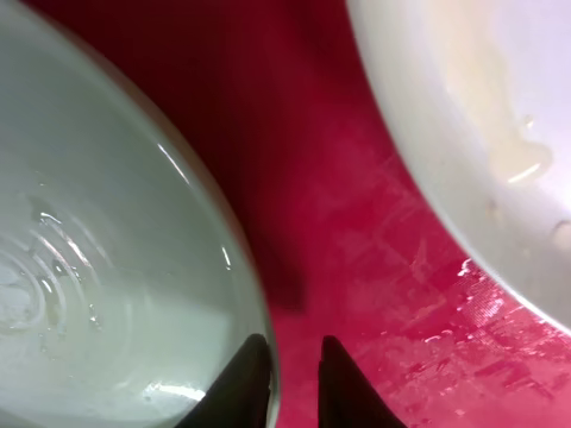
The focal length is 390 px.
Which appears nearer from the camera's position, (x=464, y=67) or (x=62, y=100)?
(x=464, y=67)

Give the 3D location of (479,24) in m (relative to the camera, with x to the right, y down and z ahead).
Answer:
(0.034, -0.033, 0.066)

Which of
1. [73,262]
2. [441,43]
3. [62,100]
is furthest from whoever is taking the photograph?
[73,262]

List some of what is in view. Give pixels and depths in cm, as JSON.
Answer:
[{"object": "green plate", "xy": [57, 238], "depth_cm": 10.7}, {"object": "wet cream plate", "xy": [556, 142], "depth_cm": 7.3}]

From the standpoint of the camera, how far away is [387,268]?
0.319ft

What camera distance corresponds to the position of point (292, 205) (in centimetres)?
9.4

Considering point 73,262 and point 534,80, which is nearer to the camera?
point 534,80

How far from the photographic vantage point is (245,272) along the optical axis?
0.104m

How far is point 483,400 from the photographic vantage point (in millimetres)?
112

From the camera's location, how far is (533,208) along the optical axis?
0.255 ft

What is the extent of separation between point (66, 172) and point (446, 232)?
0.095 meters

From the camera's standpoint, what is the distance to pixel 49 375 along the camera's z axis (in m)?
0.133

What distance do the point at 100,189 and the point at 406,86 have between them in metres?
0.077

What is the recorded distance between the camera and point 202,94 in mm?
85

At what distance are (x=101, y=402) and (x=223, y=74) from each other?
0.393ft

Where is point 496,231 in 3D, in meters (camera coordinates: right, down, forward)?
(0.041, 0.003, 0.073)

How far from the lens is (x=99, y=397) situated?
0.134m
